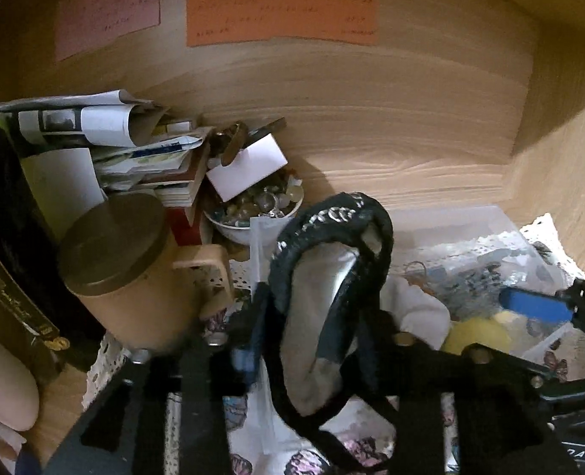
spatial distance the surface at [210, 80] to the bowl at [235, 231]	16.3 centimetres
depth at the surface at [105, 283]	11.2 centimetres
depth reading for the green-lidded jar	Can't see any green-lidded jar
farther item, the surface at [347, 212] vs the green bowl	No green bowl in this image
